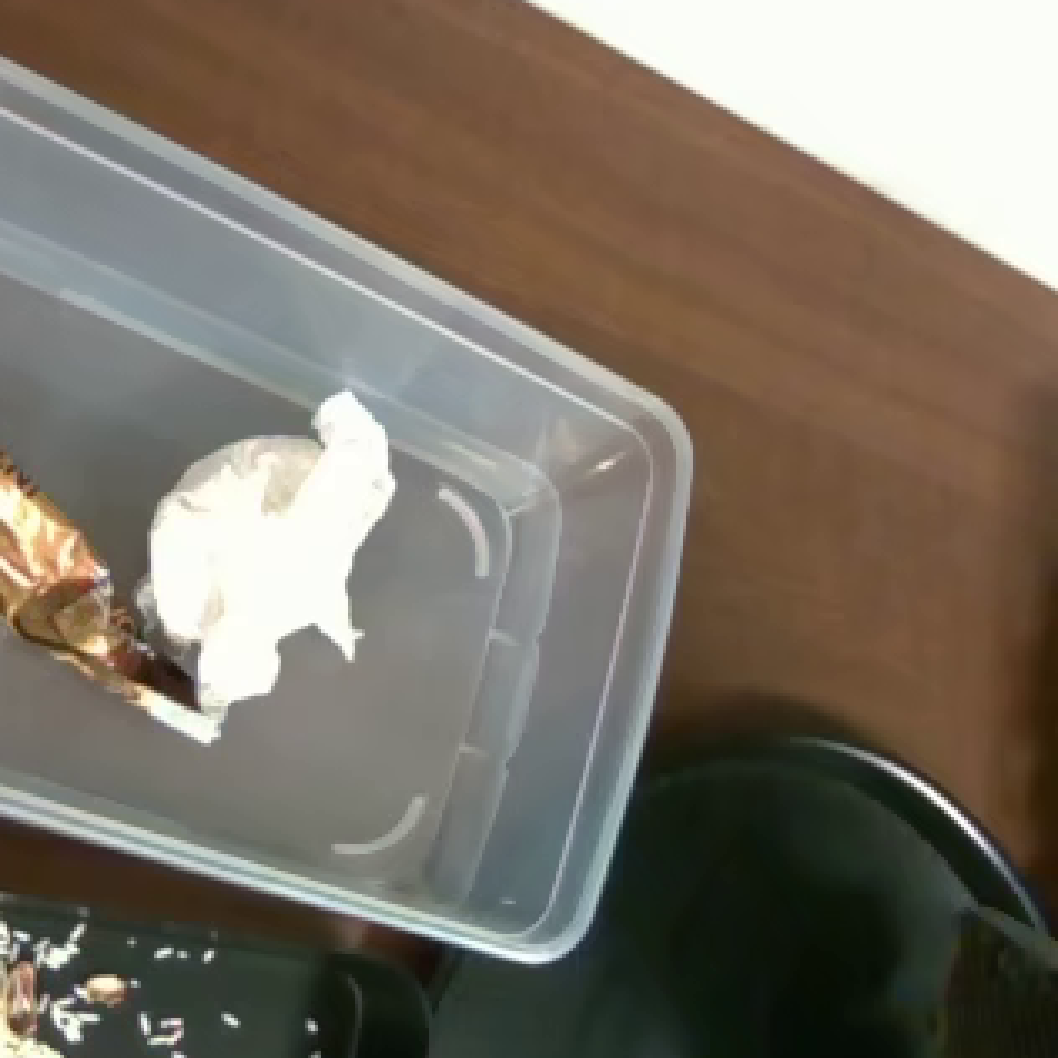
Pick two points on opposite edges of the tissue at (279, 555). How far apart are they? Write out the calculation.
Actual size ≈ 8.9 cm
Endpoints: (151, 616), (388, 505)
Size in the image = √((388 - 151)² + (616 - 505)²) = 262 px
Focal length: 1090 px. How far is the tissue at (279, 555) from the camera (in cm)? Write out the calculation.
Depth = focal length · actual size / size in the image = 1090 · 8.9 / 262 = 37.0 cm
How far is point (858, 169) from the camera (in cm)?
56.7
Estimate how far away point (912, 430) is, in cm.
56.0
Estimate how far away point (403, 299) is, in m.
0.35
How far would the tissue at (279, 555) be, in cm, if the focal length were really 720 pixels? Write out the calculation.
Depth = focal length · actual size / size in the image = 720 · 8.9 / 262 = 24.5 cm
